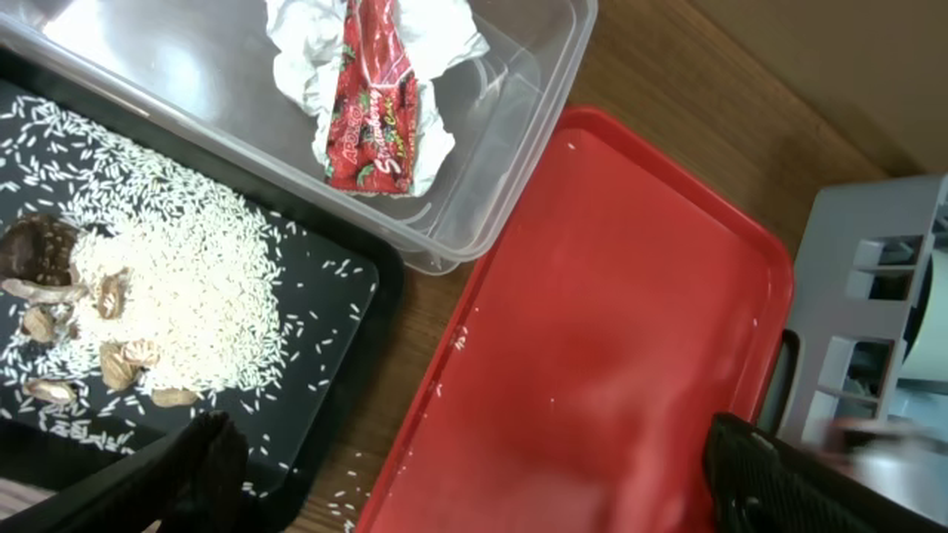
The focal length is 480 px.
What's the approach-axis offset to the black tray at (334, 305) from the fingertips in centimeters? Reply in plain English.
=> The black tray at (334, 305) is 20.5 centimetres ahead.
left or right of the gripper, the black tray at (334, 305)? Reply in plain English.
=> Looks like left.
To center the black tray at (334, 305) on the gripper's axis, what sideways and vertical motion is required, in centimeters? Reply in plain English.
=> It's 9.3 centimetres left and 9.1 centimetres down.
